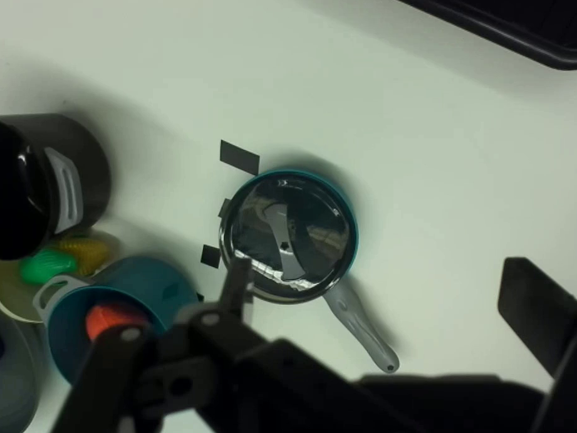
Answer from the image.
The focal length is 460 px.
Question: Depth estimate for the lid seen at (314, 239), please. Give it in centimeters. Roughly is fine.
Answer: approx. 38 cm

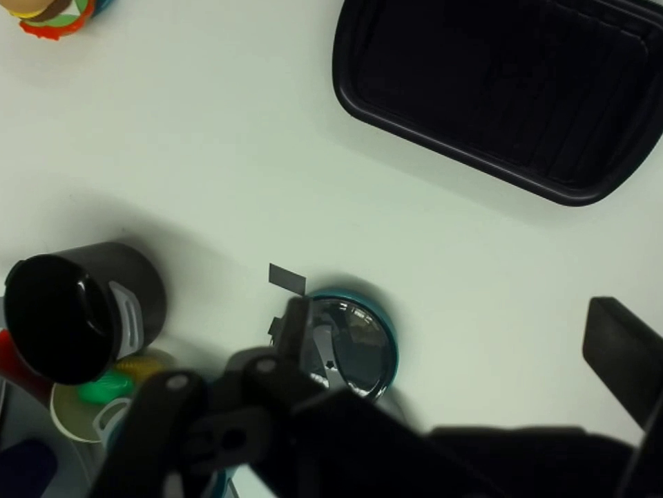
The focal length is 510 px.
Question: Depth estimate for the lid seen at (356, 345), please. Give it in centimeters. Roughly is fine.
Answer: approx. 45 cm

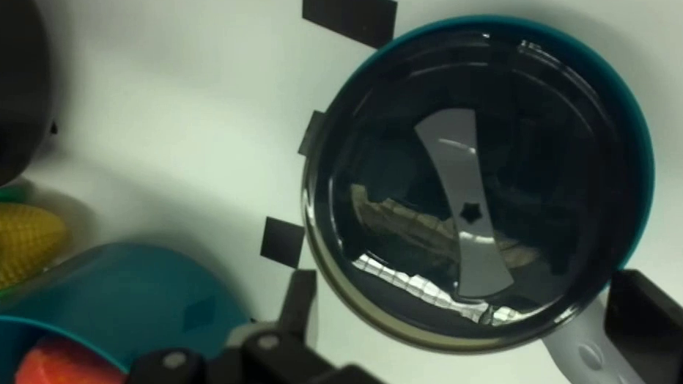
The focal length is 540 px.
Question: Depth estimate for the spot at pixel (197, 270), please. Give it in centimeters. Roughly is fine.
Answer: approx. 24 cm

